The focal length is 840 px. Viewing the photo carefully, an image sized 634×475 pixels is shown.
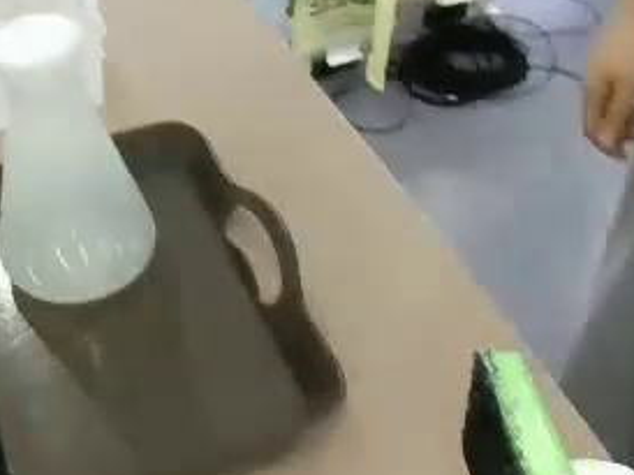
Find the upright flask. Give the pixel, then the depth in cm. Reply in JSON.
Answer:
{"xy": [68, 200], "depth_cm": 46.4}

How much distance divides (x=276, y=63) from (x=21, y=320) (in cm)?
33.3

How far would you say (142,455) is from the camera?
1.445 feet

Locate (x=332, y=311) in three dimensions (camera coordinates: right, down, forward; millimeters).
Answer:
(10, 46, 524)

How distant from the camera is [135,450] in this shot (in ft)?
1.45

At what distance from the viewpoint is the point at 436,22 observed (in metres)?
2.24

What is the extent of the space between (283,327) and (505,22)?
217.2 cm

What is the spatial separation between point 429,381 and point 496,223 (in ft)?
4.49

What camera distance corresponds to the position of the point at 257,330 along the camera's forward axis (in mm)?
508

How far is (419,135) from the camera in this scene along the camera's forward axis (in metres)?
2.03

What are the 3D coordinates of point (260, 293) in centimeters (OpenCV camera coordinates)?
(-3.5, 3.5, 52.5)

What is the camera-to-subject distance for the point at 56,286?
19.66 inches

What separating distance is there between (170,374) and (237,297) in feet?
0.23

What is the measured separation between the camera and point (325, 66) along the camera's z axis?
6.980ft

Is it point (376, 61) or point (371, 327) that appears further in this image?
point (376, 61)

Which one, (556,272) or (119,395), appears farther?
(556,272)

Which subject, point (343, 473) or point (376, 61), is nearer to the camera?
point (343, 473)

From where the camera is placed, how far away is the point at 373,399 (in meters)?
0.48
